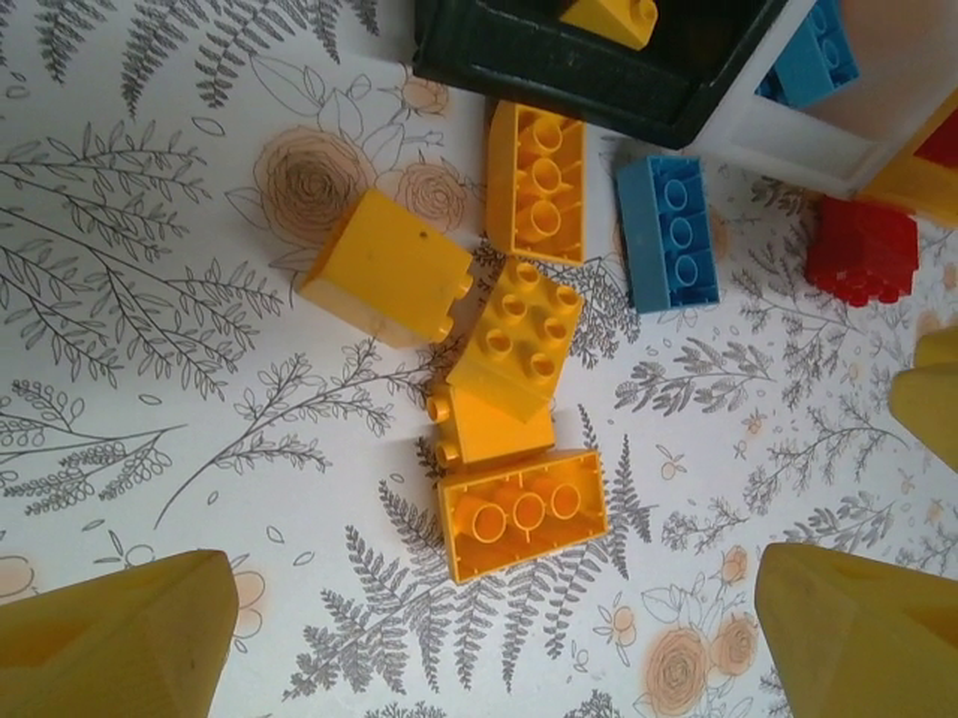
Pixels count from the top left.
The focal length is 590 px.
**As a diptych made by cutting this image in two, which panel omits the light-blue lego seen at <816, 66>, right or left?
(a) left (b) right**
a

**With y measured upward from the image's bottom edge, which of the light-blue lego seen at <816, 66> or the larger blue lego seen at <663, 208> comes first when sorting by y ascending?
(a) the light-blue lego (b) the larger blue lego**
b

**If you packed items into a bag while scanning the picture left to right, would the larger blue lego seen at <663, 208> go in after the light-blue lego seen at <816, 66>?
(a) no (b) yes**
a

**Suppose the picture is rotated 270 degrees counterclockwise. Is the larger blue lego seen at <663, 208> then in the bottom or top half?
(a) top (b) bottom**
b

